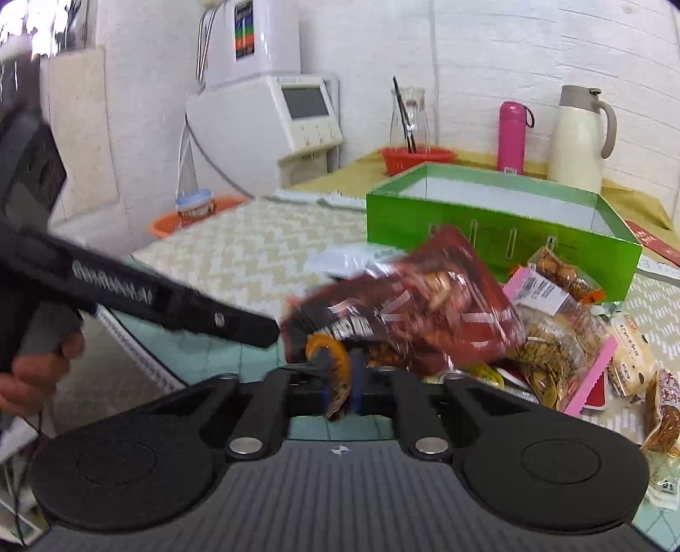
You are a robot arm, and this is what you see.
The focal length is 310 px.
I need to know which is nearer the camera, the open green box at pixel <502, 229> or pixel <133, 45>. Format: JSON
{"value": "open green box at pixel <502, 229>"}

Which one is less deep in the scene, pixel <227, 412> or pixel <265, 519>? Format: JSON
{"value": "pixel <265, 519>"}

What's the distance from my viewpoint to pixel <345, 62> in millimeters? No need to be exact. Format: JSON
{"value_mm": 751}

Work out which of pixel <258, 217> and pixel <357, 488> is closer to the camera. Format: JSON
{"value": "pixel <357, 488>"}

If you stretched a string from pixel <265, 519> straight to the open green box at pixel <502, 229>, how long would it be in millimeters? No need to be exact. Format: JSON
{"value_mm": 272}

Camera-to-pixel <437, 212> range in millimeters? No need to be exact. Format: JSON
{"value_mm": 276}

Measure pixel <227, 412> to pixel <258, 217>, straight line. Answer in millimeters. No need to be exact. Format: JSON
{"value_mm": 443}

